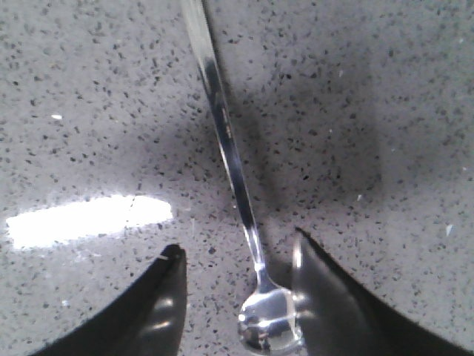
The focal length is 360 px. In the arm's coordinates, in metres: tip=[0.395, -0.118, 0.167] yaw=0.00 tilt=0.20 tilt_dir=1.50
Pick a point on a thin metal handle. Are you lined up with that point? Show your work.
Thin metal handle: at (208, 64)
Going straight down, the gripper lands at: (241, 220)
Gap right in the picture ≈ -0.013 m
Gap up in the picture ≈ 0.069 m
Picture right, in the arm's axes = (cos(yaw), sin(yaw)) = (cos(0.00), sin(0.00)) = (1.000, 0.000)
Picture up, in the arm's axes = (-sin(yaw), cos(yaw)) = (0.000, 1.000)
Move = gap right × picture right + gap up × picture up = -0.013 × (1.000, 0.000) + 0.069 × (0.000, 1.000) = (-0.013, 0.069) m
Target = tip + move = (0.395, -0.118) + (-0.013, 0.069) = (0.382, -0.049) m
Length of the move = √((-0.013)² + 0.069²) = 0.070 m
Lined up (within 0.02 m)? 0.070 ≥ 0.02, so no
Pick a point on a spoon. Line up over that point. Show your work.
Spoon: at (269, 329)
Going straight down, the gripper lands at: (241, 220)
Gap right in the picture ≈ 0.012 m
Gap up in the picture ≈ -0.057 m
Picture right, in the arm's axes = (cos(yaw), sin(yaw)) = (cos(0.00), sin(0.00)) = (1.000, 0.000)
Picture up, in the arm's axes = (-sin(yaw), cos(yaw)) = (0.000, 1.000)
Move = gap right × picture right + gap up × picture up = 0.012 × (1.000, 0.000) + (-0.057) × (0.000, 1.000) = (0.012, -0.057) m
Target = tip + move = (0.395, -0.118) + (0.012, -0.057) = (0.407, -0.175) m
Length of the move = √(0.012² + (-0.057)²) = 0.058 m
Lined up before the move (within 0.02 m)? 0.058 ≥ 0.02, so no
